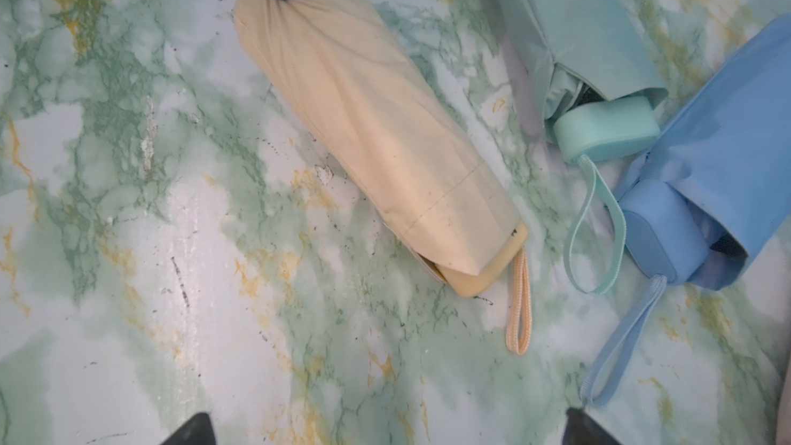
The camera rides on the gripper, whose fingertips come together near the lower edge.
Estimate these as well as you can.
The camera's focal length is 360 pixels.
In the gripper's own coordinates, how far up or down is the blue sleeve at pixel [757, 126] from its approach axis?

Up 0.048 m

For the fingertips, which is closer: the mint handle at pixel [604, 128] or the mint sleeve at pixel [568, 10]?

The mint handle

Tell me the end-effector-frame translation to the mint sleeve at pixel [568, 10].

Right 0.100 m / up 0.100 m / forward 0.163 m

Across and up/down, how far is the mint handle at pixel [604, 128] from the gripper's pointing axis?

Right 0.120 m / up 0.046 m

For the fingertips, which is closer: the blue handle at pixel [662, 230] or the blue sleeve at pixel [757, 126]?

The blue handle

